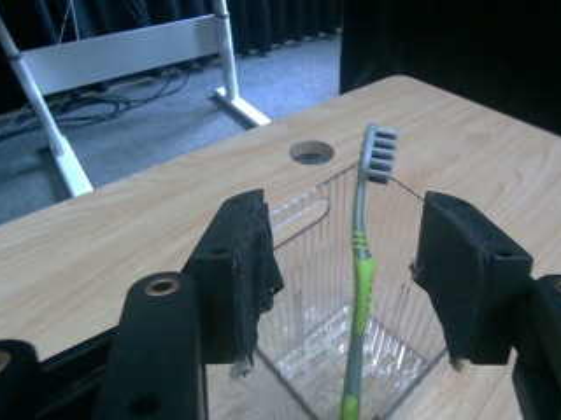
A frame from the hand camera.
### Depth reading at pixel (95, 60) (m)? Roughly is fine.
The camera is 1.5 m from pixel (95, 60).

### How far does the camera sit from pixel (272, 18) (m)? Roughly is fine.
2.4 m, roughly.

### In terms of distance to the camera, which is greater: pixel (297, 39) or pixel (477, 338)?
Pixel (297, 39) is farther.

### What's the additional depth of pixel (9, 125) compared with pixel (85, 70) (m)? Roughly is fine.
0.3 m behind.

